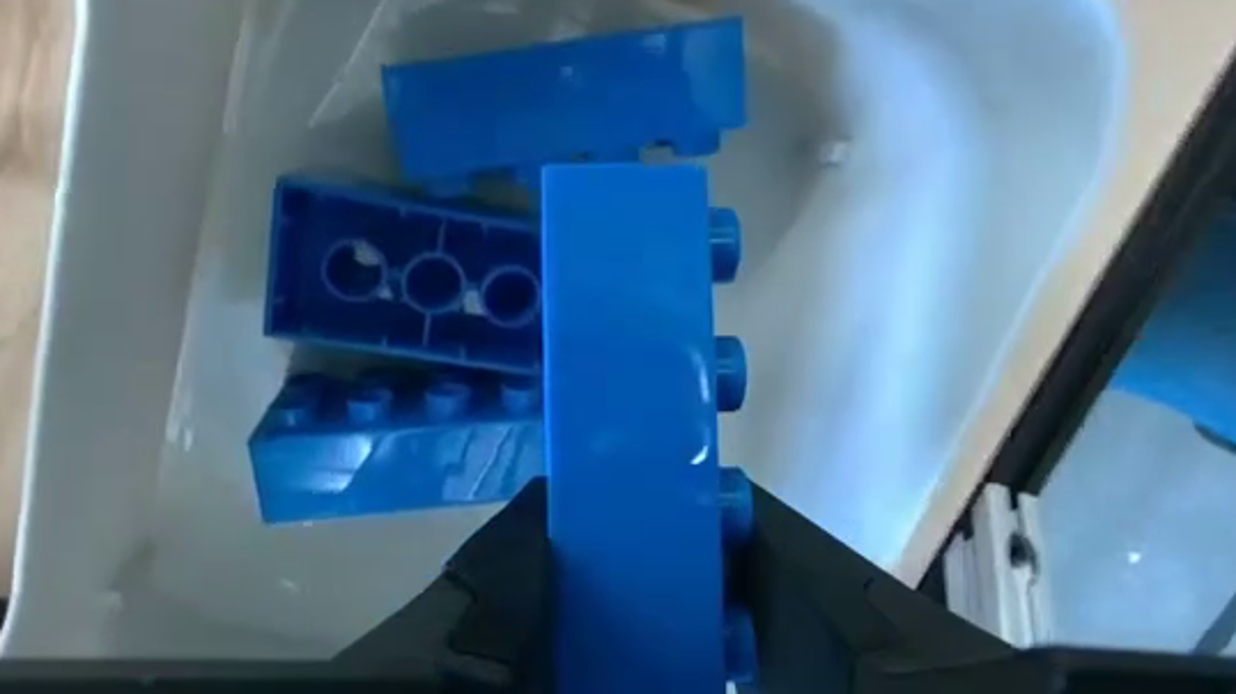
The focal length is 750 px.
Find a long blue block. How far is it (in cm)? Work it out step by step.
Position in the image: (644, 378)
Opposite edges: (548, 451), (716, 446)
Apparent size = sqrt((716 - 548)**2 + (451 - 446)**2) = 168 px
True size ~ 1.8 cm
Depth = focal length * true size / apparent size = 750 * 1.8 / 168 = 8.0 cm
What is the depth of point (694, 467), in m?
0.082
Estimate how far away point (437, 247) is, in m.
0.149
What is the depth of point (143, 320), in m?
0.151
